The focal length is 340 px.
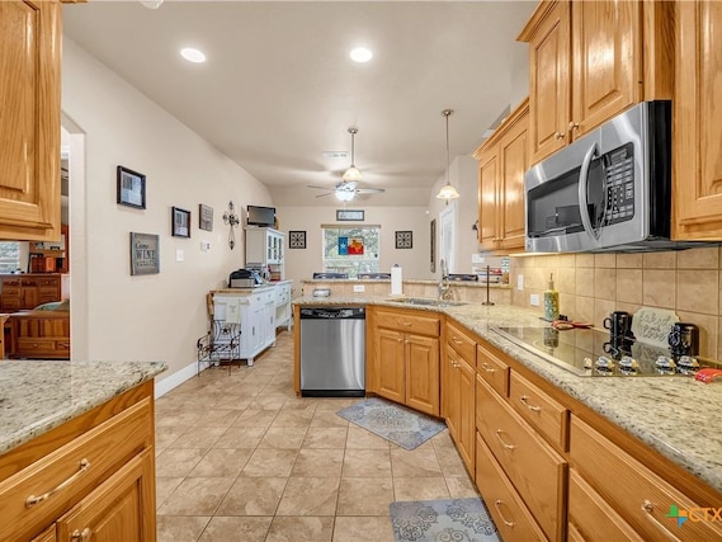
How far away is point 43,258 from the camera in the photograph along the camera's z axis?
5863mm

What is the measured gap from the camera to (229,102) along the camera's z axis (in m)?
3.28

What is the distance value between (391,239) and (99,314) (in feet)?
18.8

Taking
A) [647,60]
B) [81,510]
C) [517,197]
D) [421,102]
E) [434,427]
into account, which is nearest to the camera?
[81,510]

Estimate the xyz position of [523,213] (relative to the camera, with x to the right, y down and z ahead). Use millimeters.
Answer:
(955, -335, 1972)

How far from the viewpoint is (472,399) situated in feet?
6.03

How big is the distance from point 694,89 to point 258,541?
88.8 inches

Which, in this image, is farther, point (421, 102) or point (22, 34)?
point (421, 102)

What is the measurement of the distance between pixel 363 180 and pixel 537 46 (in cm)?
469

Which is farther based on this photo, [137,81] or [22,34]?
[137,81]

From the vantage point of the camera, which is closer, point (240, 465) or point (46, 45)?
point (46, 45)

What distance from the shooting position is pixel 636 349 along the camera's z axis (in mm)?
1282

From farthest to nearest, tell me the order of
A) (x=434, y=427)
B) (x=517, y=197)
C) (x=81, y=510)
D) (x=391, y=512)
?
(x=434, y=427)
(x=517, y=197)
(x=391, y=512)
(x=81, y=510)

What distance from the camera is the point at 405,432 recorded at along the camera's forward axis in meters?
2.49

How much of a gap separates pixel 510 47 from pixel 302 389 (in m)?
3.25

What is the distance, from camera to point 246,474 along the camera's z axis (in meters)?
2.02

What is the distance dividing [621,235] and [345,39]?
218 cm

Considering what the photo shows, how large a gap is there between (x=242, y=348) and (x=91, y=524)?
3.46m

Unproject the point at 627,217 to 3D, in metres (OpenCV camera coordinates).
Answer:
(0.83, -0.17, 1.04)

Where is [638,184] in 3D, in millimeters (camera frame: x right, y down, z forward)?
(833, -258, 999)

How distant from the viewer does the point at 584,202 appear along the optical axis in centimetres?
122

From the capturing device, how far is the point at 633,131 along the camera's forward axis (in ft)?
3.33

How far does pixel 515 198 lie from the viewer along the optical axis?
2083 mm
